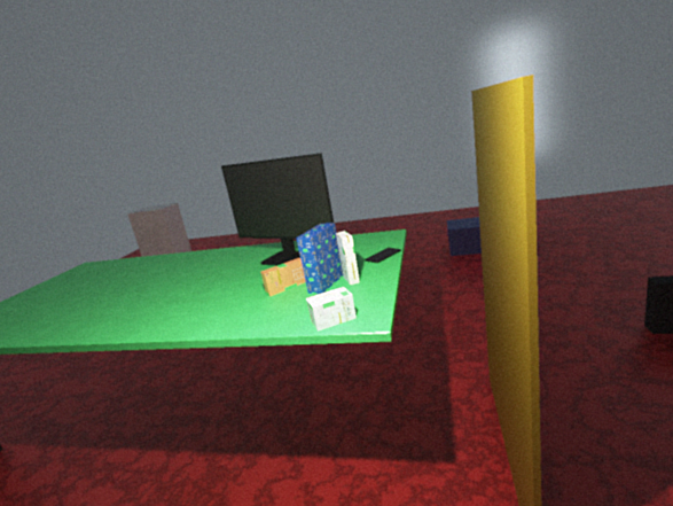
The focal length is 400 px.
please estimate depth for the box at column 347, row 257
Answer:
5 ft.
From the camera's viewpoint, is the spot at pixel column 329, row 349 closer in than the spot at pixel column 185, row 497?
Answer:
No.
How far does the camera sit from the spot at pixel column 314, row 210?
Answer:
5 ft.
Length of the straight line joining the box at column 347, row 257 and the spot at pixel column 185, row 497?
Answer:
4 ft.
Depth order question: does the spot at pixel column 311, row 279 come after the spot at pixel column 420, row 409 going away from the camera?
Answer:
No.
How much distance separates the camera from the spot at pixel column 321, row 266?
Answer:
5 ft.
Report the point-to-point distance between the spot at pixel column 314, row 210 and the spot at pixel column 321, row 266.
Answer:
1 ft.
